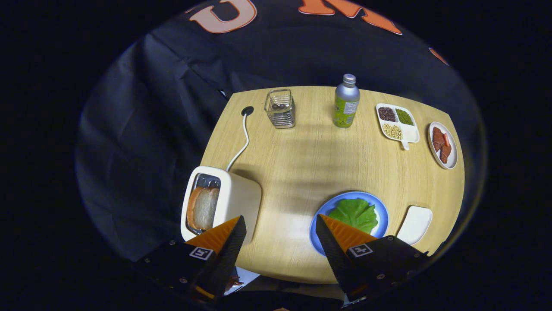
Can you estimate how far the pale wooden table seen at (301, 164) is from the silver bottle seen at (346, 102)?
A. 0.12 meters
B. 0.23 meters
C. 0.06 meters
B.
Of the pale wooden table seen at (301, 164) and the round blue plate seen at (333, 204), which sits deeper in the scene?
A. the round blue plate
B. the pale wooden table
B.
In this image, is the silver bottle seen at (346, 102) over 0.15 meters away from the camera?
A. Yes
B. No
A.
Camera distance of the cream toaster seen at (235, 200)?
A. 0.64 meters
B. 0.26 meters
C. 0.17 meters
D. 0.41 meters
B.
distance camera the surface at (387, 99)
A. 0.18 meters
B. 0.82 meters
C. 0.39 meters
C.
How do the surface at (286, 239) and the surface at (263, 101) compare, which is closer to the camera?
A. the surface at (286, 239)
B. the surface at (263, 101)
A.
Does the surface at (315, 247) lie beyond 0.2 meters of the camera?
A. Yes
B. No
A.
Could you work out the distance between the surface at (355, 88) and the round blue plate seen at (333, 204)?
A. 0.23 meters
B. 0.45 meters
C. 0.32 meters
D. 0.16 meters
C.
